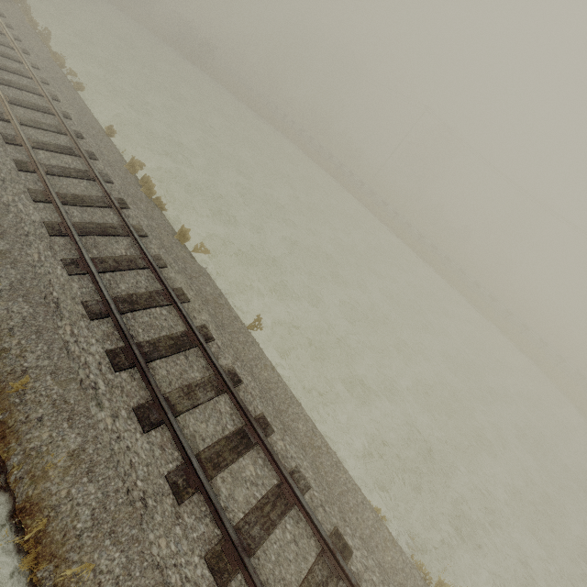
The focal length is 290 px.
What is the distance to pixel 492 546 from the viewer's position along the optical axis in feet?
31.5

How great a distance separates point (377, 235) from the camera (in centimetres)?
2903

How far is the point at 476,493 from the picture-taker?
10953 millimetres

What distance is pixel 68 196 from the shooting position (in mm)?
8695

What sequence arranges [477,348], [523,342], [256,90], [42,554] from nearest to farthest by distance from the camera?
[42,554] < [477,348] < [523,342] < [256,90]

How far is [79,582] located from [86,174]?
34.9 ft

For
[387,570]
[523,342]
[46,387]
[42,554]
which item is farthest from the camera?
[523,342]

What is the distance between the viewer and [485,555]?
9.21m

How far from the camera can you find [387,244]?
28688mm

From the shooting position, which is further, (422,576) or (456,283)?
(456,283)

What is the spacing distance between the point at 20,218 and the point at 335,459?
10.2m

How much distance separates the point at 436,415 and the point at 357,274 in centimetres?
958

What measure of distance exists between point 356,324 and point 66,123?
14.8 meters

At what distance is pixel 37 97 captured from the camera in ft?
37.9

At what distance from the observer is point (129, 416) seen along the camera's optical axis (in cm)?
564

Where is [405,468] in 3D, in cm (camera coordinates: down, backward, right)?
(601, -1009, 386)

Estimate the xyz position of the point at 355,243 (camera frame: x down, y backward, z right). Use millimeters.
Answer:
(-4050, -23781, 5016)

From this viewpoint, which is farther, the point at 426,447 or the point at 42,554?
the point at 426,447

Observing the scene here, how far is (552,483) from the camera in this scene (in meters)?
14.0

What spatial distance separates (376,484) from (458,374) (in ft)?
35.2

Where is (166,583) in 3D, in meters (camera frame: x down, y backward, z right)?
(4.44, -4.48, -1.94)

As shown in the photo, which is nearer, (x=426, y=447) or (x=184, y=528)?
(x=184, y=528)
